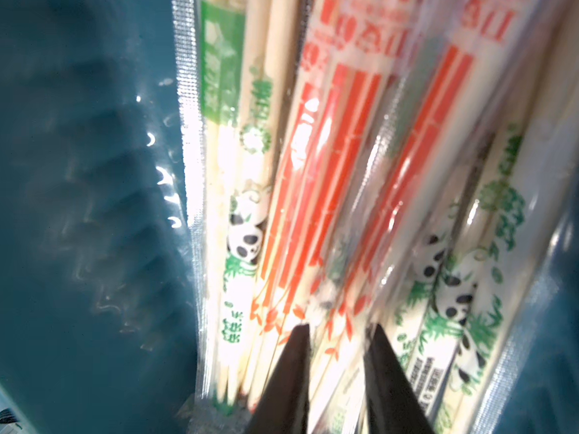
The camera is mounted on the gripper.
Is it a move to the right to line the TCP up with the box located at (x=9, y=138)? No
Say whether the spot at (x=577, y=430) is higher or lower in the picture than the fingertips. Lower
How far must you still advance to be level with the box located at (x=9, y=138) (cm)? Approx. 1.3 cm
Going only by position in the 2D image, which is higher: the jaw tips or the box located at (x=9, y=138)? The box located at (x=9, y=138)
